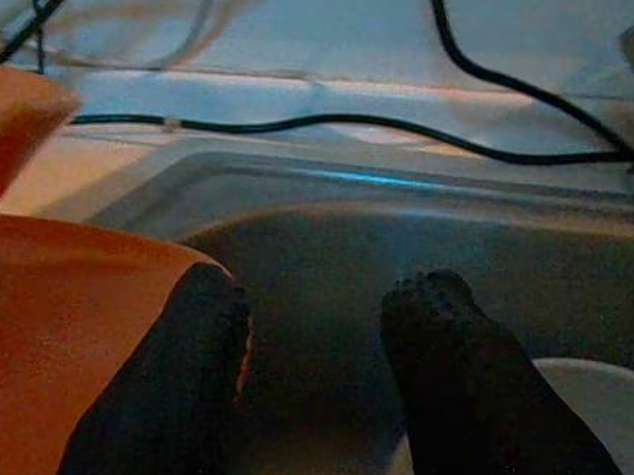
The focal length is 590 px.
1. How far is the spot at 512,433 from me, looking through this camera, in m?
0.065 m.
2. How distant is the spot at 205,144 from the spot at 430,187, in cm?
It comes to 13.1 cm.
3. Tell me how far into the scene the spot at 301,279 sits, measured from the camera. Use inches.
It's roughly 11.8 in from the lens.
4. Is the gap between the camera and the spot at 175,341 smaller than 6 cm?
No.
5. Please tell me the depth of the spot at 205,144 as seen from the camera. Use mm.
I'd say 337 mm.
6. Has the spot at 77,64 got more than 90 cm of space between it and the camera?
No.
